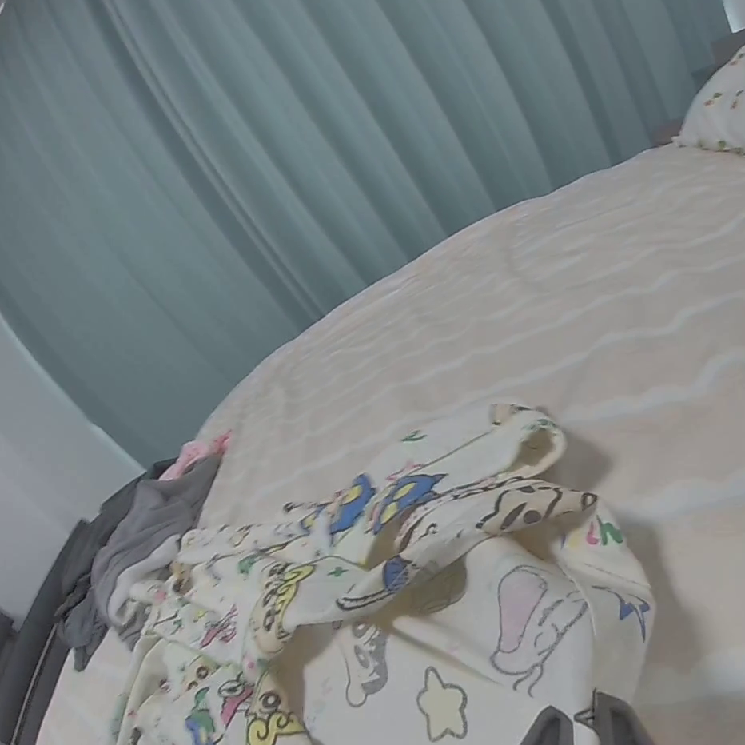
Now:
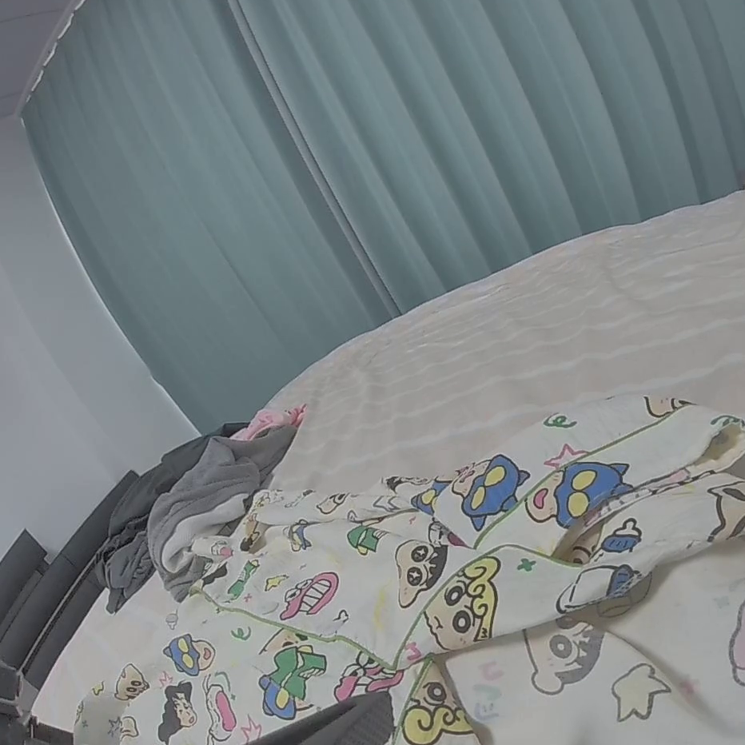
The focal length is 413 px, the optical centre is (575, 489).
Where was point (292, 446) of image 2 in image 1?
[218, 477]
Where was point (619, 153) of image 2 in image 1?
[525, 127]
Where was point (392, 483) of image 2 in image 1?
[287, 509]
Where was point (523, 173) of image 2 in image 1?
[429, 158]
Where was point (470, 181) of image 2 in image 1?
[377, 173]
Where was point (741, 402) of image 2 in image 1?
[607, 388]
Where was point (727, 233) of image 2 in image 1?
[627, 199]
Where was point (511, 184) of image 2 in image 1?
[419, 170]
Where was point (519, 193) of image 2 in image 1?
[428, 178]
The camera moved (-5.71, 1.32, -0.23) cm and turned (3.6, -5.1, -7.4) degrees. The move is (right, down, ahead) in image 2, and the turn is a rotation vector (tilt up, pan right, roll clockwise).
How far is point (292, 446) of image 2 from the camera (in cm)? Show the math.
Match in image 1: (218, 477)
Lens distortion: too large to triangulate
Depth by eye ≈ 58.5 cm
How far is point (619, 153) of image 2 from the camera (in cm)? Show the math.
Match in image 1: (525, 127)
Lens distortion: too large to triangulate
Depth by eye ≈ 108.7 cm
